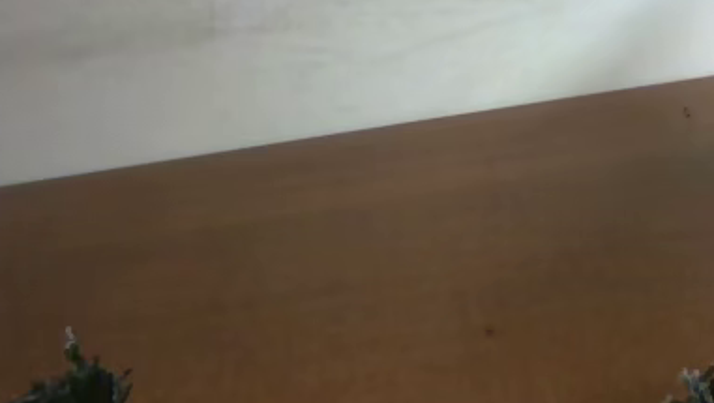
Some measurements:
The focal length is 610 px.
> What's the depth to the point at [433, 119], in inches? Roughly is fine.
roughly 24 in
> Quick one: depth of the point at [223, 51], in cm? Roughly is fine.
roughly 60 cm
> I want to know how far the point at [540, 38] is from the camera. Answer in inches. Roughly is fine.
roughly 23 in
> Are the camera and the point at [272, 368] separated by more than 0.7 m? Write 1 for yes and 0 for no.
0
